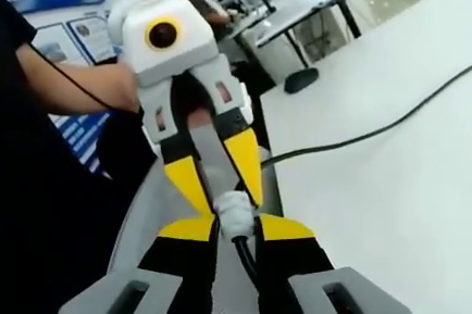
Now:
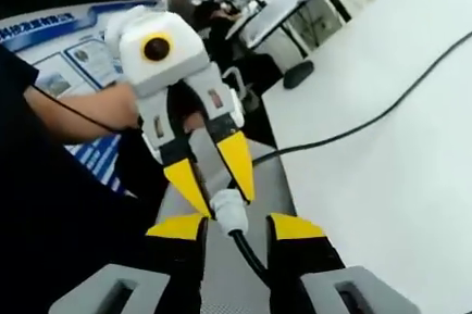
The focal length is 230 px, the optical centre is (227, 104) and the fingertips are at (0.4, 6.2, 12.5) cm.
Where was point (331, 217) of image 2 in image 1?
[322, 227]
